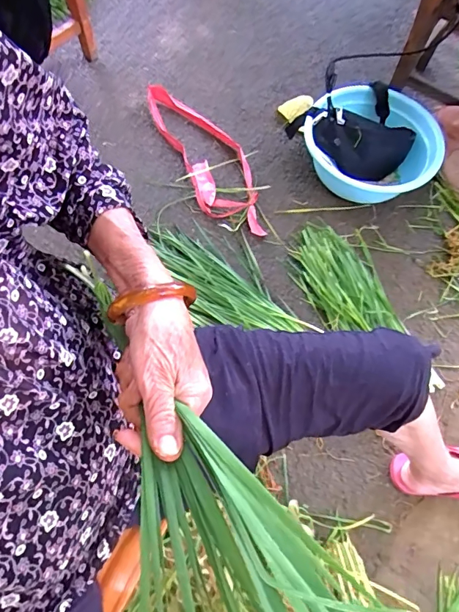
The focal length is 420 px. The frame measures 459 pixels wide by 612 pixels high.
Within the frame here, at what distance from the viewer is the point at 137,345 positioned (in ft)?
0.89

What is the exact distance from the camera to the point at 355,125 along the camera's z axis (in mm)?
947

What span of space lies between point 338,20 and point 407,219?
775 millimetres

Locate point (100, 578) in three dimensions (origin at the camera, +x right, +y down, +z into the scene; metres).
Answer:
(-0.128, 0.270, 0.419)

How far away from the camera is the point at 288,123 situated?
1112 millimetres

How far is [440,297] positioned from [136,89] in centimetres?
97.5

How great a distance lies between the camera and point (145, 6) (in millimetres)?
1454

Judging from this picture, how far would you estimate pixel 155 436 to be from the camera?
0.854ft

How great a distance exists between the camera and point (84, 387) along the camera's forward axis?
30.7 cm

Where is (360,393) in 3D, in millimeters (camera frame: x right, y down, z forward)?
(142, 95, 459)

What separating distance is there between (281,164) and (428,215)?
380 millimetres

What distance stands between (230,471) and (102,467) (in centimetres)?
13.7

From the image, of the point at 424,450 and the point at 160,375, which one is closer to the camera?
the point at 160,375

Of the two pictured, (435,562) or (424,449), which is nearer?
(424,449)

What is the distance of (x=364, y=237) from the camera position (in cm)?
101.7

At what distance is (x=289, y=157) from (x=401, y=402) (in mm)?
792

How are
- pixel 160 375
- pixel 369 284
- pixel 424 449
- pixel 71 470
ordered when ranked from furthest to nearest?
pixel 369 284 > pixel 424 449 > pixel 71 470 > pixel 160 375

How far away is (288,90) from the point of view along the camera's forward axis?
4.010 feet

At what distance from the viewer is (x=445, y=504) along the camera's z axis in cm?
77.9

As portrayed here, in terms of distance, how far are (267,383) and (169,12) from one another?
143.9 centimetres

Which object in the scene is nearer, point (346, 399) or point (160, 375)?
point (160, 375)

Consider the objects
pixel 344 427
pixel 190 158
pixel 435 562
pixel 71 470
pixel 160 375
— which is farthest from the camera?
pixel 190 158

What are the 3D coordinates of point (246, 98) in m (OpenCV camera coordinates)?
(0.048, -0.577, 1.177)
